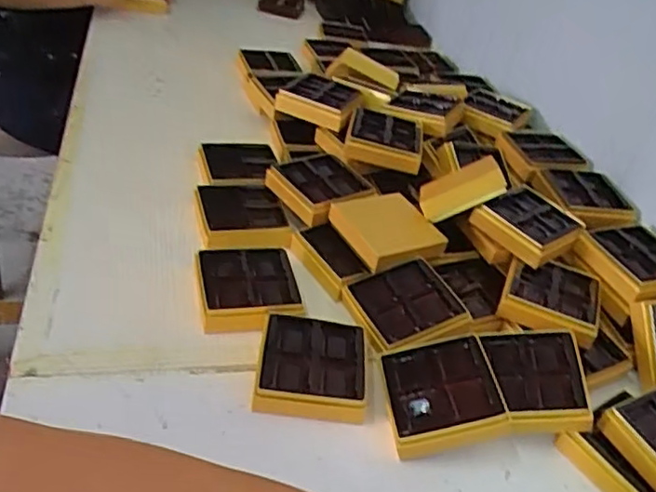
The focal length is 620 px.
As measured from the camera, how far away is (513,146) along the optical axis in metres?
0.88

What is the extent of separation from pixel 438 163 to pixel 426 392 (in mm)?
421

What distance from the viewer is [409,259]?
68.1cm

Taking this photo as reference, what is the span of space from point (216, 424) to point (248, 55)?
810mm

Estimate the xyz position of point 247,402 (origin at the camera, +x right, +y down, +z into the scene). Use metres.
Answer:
(-0.070, 0.136, 0.542)

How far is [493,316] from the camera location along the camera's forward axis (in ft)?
2.13

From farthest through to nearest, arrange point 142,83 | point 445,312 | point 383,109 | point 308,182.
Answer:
point 142,83 > point 383,109 > point 308,182 > point 445,312

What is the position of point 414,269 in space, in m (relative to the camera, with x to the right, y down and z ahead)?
(0.095, 0.025, 0.670)

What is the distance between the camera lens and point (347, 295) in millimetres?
655

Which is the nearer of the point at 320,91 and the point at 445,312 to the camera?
the point at 445,312

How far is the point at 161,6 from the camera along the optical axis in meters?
1.41

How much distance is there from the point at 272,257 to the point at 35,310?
0.24 metres

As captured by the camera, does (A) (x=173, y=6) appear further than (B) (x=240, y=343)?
Yes

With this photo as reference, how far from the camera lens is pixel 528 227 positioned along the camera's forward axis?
72.8 centimetres

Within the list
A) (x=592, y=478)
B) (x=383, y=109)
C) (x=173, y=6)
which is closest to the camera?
(x=592, y=478)

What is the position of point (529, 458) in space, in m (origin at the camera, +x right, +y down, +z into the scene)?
(0.183, 0.192, 0.548)

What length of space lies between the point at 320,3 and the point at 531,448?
1.39 m

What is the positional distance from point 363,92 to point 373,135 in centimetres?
11.9

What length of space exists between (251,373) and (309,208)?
0.760ft

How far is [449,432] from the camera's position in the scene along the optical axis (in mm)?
511

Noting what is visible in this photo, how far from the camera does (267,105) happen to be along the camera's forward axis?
0.98 meters

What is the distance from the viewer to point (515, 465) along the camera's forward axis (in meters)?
0.54

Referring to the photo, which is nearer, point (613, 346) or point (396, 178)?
point (613, 346)
